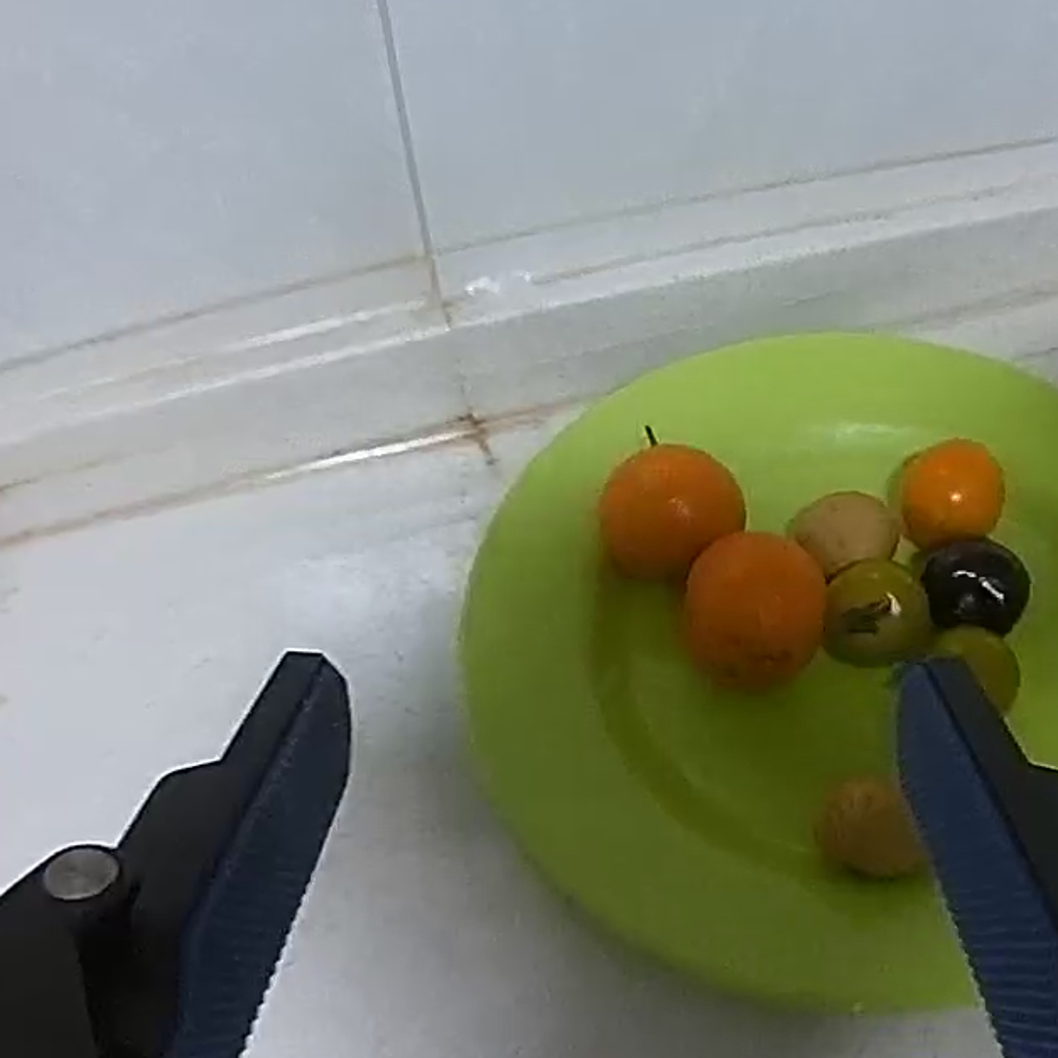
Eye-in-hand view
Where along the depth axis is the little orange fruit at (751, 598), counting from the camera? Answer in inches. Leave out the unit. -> 9.7
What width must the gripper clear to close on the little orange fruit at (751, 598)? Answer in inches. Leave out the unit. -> 1.4
